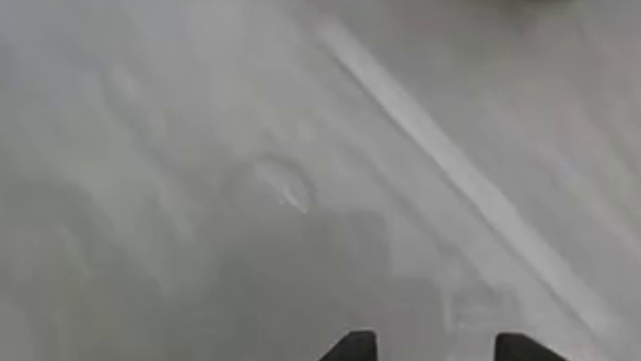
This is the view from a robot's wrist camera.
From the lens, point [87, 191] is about 19.5 centimetres away.
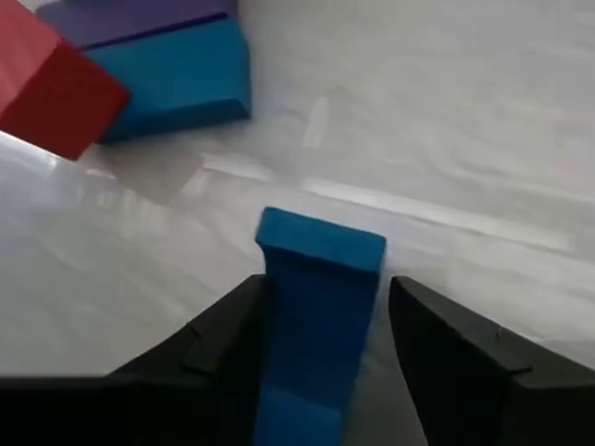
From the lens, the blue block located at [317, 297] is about 10.9 centimetres away.
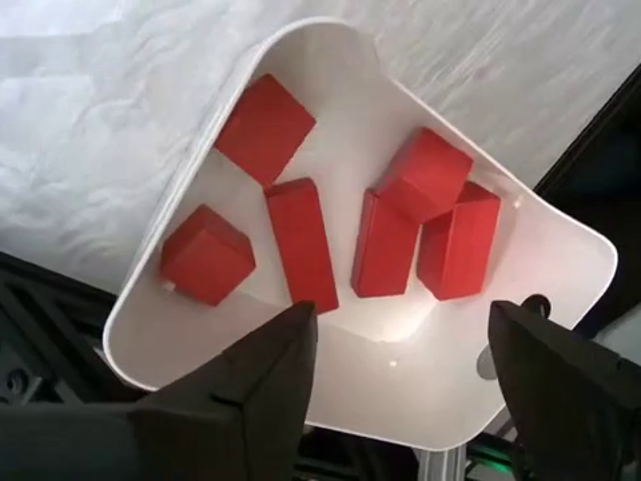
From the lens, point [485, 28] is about 21.2 centimetres away.
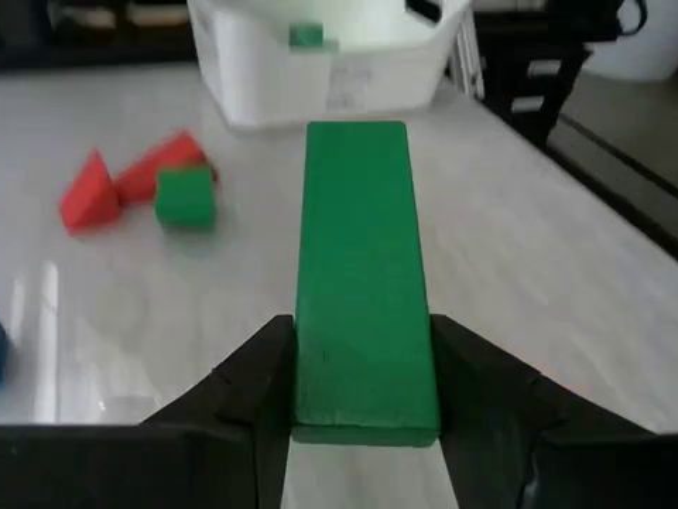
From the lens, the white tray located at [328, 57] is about 31.0 centimetres away.
